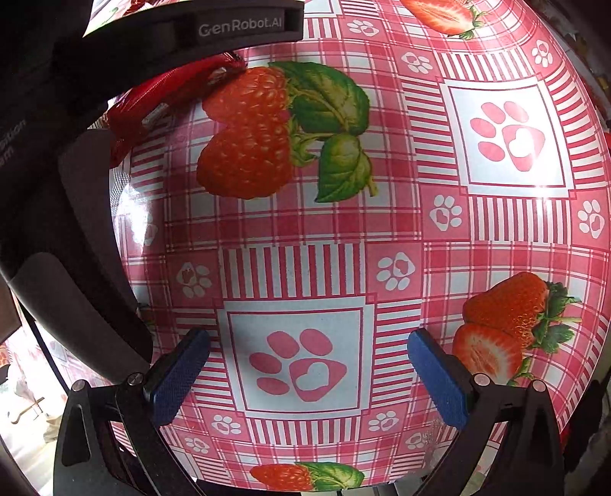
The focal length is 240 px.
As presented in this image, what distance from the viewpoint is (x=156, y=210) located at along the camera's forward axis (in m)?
0.159

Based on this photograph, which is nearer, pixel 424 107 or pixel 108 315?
pixel 108 315

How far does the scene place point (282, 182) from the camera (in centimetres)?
15.5

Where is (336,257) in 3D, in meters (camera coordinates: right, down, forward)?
(0.019, -0.002, 0.161)

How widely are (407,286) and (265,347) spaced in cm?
11.5

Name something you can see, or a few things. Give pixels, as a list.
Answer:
- red packet [164, 95]

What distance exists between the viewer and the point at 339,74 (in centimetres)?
14.4

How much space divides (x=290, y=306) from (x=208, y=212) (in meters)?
0.090

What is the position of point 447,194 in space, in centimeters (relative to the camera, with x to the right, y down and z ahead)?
(10.8, -5.1, 15.3)

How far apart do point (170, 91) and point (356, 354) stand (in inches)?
9.56

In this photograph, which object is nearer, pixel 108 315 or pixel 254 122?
pixel 108 315

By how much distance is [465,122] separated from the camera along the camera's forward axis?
14.3 centimetres

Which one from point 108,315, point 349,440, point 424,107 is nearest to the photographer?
point 108,315

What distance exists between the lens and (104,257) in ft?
0.391

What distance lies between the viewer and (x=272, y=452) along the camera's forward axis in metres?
0.180

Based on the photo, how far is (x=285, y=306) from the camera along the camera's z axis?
0.165 m

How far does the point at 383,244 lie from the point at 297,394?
5.40 inches

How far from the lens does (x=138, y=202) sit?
0.519 ft
